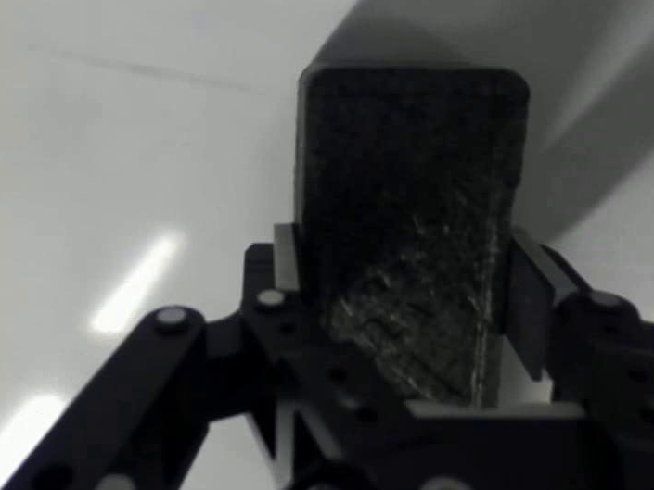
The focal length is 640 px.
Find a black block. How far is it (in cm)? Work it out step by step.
Pixel: (404, 157)
Edge pixels: (294, 222), (508, 238)
Size in pixels = √((508 − 294)² + (238 − 222)²) = 215 px
Physical size ≈ 4.9 cm
Depth = focal length × physical size / size in pixels = 640 × 4.9 / 215 = 14.6 cm
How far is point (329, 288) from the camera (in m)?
0.149
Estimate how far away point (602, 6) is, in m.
0.158
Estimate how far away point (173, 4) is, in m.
0.161
